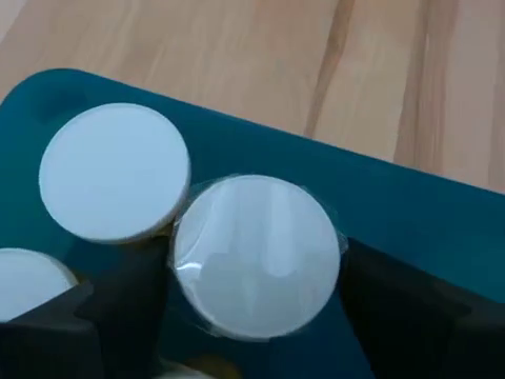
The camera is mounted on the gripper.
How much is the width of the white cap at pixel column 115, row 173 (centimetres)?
4.5
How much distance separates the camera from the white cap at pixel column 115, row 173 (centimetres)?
10.1
